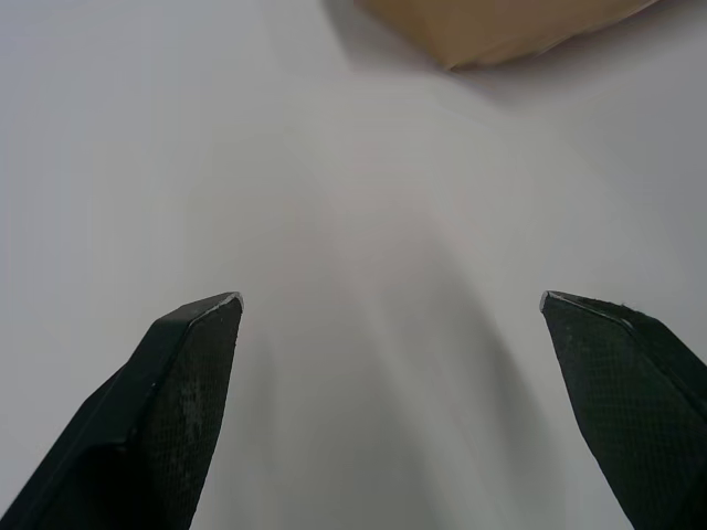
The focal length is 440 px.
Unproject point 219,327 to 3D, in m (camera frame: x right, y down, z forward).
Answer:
(-0.027, 0.012, 0.086)

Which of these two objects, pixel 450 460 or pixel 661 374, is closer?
pixel 661 374

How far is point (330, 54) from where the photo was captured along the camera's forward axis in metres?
0.205

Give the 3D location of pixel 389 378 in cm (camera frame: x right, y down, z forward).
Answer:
(1.1, 3.5, 13.7)

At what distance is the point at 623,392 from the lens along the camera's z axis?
2.83 inches

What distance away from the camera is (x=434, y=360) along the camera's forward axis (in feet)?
0.453

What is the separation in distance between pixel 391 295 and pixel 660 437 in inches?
3.60

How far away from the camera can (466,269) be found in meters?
0.149

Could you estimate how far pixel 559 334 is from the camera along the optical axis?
9.4 centimetres

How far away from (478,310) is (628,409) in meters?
0.072

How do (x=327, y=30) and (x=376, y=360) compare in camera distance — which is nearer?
(x=376, y=360)

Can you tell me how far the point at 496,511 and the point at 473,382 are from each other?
0.035 m

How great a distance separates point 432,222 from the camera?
15.7cm

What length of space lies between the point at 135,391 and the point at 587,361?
0.078m

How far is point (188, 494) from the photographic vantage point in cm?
6.9

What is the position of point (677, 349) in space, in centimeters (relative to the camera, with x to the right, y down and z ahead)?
(5.0, 1.3, 6.7)

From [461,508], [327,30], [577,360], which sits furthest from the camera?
[327,30]

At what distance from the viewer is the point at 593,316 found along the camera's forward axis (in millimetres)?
81

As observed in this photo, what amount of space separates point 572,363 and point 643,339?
21 millimetres

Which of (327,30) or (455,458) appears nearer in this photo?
(455,458)

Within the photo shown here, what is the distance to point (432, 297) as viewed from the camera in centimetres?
14.6

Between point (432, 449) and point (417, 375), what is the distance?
0.071ft

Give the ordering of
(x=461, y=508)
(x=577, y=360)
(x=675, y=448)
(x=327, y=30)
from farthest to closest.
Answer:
1. (x=327, y=30)
2. (x=461, y=508)
3. (x=577, y=360)
4. (x=675, y=448)
